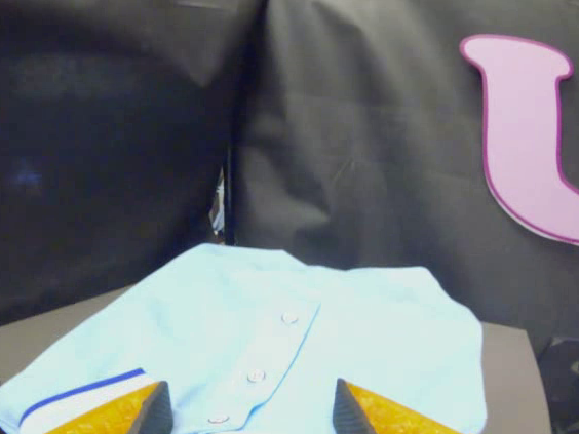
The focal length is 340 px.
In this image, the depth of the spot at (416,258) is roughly 45.4 centimeters.
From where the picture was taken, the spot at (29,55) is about 19.6 centimeters away.
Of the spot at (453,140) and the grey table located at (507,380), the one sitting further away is the spot at (453,140).
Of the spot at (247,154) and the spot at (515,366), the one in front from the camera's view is the spot at (515,366).
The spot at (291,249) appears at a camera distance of 53.7 centimeters.
